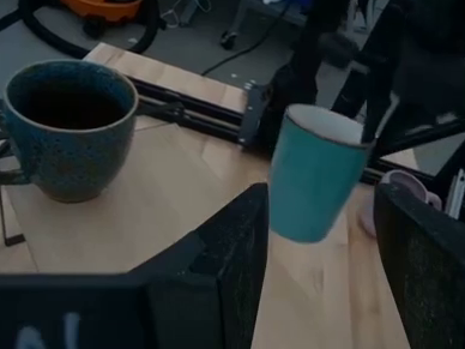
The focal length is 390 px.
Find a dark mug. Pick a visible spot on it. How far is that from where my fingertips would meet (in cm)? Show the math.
Where the fingertips would meet: at (328, 205), depth ≈ 11.0 cm
Dark mug: at (65, 119), depth ≈ 37.2 cm
Forward = object depth - fingertip depth = 37.2 - 11.0 = 26.2 cm
Right of the fingertips ≈ -22.9 cm
Down from the fingertips ≈ -3.6 cm
Total distance = √(forward² + right² + down²) = √(26.2² + (-22.9)² + (-3.6)²) = 35.0 cm
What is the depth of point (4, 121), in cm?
29.6
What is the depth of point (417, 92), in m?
0.32
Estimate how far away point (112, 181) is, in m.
0.41
